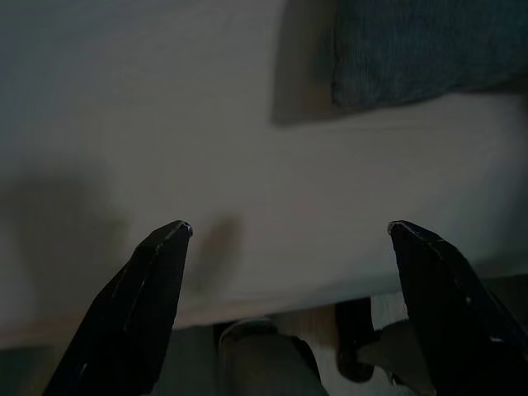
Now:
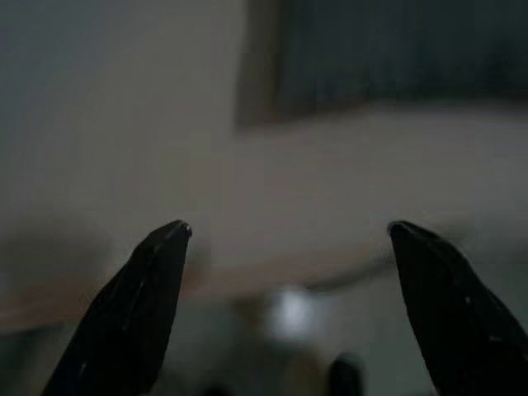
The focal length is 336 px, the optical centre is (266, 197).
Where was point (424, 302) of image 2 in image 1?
on the gripper
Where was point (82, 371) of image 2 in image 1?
on the gripper
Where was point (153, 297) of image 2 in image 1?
on the gripper
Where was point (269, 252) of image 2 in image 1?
[328, 249]
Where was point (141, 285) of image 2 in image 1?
on the gripper
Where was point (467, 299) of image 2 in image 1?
on the gripper
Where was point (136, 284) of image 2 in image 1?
on the gripper
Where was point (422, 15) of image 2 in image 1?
out of view
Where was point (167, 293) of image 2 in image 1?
on the gripper
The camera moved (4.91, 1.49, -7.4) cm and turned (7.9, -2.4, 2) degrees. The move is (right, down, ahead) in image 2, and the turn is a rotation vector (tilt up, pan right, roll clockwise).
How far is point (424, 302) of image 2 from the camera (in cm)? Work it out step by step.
In image 1: it moves with the camera, so can't triangulate
Estimated depth ≈ 8.6 cm
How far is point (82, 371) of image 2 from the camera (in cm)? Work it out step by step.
In image 1: it moves with the camera, so can't triangulate
Estimated depth ≈ 5.9 cm
